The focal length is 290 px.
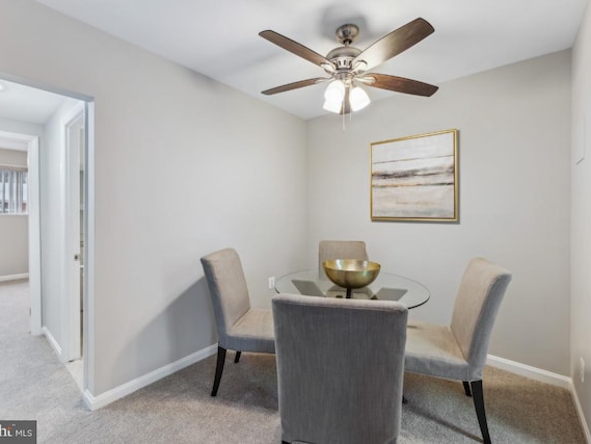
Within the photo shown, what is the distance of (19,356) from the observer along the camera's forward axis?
8.15 feet

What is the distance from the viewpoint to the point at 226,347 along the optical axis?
74.5 inches

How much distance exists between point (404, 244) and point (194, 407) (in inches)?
83.9

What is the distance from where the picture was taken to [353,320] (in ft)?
3.48

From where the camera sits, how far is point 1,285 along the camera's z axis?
483cm

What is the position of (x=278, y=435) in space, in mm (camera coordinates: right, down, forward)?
(-91, 1166, 1582)

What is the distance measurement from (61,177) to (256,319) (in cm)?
200

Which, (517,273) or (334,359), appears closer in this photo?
(334,359)

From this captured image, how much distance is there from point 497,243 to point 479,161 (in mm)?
673

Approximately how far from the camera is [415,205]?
8.72 ft

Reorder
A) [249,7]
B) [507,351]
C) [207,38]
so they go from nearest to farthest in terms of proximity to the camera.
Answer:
1. [249,7]
2. [207,38]
3. [507,351]

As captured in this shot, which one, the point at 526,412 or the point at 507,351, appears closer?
the point at 526,412

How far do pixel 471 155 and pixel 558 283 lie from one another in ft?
3.68

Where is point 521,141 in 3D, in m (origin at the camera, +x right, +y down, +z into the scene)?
(1.70, -0.60, 2.17)

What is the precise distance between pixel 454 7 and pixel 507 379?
2.50m

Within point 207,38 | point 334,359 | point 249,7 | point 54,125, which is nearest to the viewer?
point 334,359

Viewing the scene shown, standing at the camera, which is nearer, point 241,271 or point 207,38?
point 207,38

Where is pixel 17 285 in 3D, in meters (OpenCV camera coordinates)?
(-4.66, 1.06, 4.86)

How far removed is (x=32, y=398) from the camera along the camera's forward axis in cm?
189

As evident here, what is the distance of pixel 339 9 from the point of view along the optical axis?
1.61 meters

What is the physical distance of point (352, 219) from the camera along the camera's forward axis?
3.11 meters

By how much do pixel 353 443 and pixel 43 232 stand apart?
335cm

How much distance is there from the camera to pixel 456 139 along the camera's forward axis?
2.43 m
